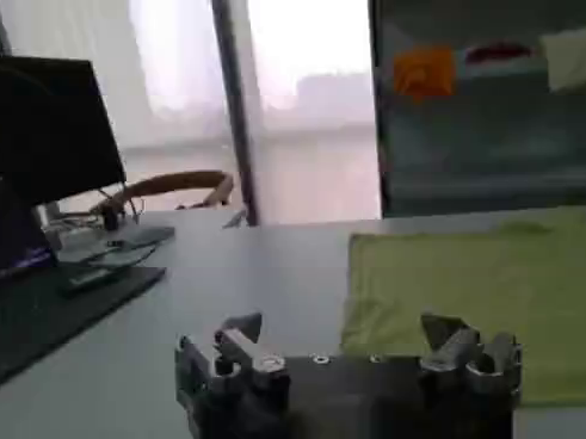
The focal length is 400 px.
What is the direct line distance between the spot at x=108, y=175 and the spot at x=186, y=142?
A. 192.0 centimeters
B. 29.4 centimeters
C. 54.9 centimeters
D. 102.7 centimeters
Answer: D
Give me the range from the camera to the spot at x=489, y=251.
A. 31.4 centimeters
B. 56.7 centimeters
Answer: B
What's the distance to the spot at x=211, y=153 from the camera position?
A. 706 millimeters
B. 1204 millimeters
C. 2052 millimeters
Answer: C
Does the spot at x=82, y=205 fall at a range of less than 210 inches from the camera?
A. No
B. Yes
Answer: B
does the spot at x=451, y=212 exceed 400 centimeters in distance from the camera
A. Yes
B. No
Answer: B
